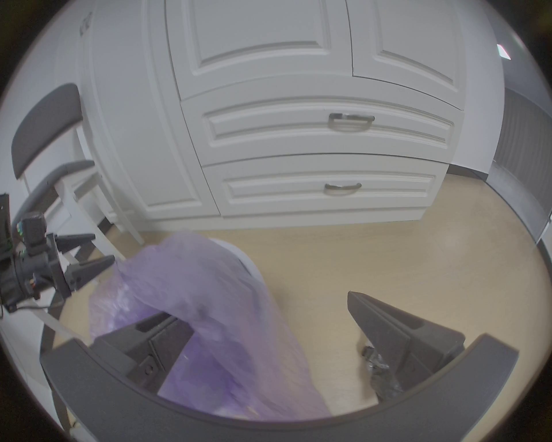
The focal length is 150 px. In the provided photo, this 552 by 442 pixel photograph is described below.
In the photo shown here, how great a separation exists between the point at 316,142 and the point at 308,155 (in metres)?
0.039

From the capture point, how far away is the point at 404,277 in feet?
1.081

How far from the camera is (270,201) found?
1.470 ft

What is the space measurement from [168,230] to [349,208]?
2.459 ft

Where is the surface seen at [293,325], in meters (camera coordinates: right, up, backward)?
(0.042, -0.240, -0.301)

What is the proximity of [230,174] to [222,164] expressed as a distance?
3.5cm

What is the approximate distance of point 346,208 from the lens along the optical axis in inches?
17.69

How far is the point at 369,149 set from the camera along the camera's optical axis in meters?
0.316

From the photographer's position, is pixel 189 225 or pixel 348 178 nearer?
pixel 348 178

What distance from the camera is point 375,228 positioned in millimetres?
480

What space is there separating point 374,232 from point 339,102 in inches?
16.55

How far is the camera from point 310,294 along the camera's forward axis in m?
0.352

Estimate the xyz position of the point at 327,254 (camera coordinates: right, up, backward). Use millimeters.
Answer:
(157, -100, -435)

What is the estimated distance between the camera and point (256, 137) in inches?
12.72

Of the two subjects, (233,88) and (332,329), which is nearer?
(233,88)

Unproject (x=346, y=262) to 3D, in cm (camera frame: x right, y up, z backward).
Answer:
(20.5, -12.1, -40.3)

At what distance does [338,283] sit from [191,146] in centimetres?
53.5

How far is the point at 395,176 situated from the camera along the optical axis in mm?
357

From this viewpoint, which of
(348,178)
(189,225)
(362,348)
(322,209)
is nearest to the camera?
(362,348)

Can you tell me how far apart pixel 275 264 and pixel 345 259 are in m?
0.211

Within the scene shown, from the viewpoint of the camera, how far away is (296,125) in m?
0.299

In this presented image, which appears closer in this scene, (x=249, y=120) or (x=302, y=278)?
(x=249, y=120)

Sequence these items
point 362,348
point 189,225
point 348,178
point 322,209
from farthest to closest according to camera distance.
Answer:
point 189,225 > point 322,209 > point 348,178 > point 362,348
